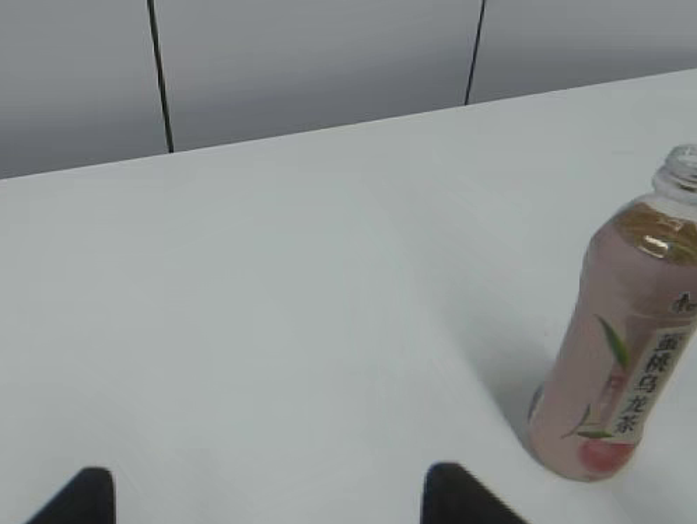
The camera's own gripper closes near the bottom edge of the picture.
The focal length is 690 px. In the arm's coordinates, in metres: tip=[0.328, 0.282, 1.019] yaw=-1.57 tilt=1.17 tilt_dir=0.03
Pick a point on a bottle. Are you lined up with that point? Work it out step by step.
Bottle: at (634, 321)
Where the gripper would land, going straight down: below the image
Error right in the image: about 0.172 m
Error up in the image: about 0.180 m
Image right, in the arm's axes = (cos(yaw), sin(yaw)) = (cos(-1.57), sin(-1.57)) = (0.001, -1.000)
Image up, in the arm's axes = (-sin(yaw), cos(yaw)) = (1.000, 0.001)
Move = error right * image right + error up * image up = 0.172 * (0.001, -1.000) + 0.180 * (1.000, 0.001) = (0.180, -0.172) m
New position = tip + move = (0.328, 0.282) + (0.180, -0.172) = (0.508, 0.110) m
Distance to move = sqrt(0.180^2 + (-0.172)^2) = 0.249 m
Lined up (within 0.02 m)? 0.249 >= 0.02, so no
